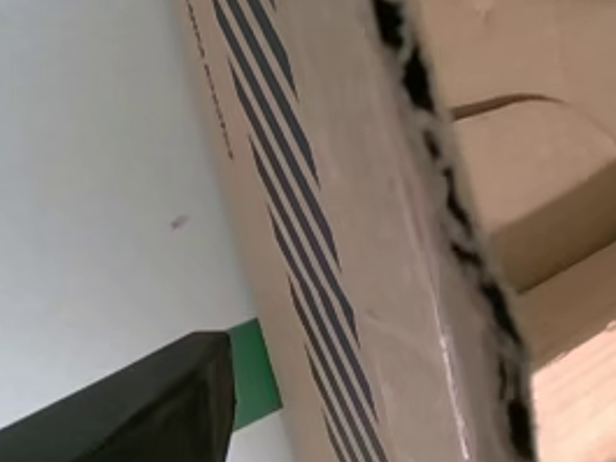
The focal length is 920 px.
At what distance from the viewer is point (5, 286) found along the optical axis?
0.21 metres

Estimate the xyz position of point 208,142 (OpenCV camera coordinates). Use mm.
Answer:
(-22, -20, 218)

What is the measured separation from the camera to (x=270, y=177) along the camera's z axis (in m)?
0.18

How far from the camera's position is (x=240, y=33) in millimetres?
166

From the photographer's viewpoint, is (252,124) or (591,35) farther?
(591,35)

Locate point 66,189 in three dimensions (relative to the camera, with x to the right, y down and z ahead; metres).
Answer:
(-0.051, -0.009, 0.211)

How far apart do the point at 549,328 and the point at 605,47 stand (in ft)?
0.27

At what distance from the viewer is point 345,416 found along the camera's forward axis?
0.18 m

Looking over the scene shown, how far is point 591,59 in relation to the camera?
0.25 m

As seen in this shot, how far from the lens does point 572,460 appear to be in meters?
0.22

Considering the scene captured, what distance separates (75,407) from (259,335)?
144 mm

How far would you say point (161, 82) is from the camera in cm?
21.2

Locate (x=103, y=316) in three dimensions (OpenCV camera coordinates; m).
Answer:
(-0.045, 0.019, 0.218)

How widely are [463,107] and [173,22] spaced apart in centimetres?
7.7

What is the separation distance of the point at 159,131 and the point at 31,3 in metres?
0.04

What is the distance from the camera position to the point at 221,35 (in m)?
0.18

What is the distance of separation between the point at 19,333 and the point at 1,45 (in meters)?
0.06

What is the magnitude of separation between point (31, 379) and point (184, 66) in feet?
0.25

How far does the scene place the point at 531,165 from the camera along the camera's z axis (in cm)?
24.8
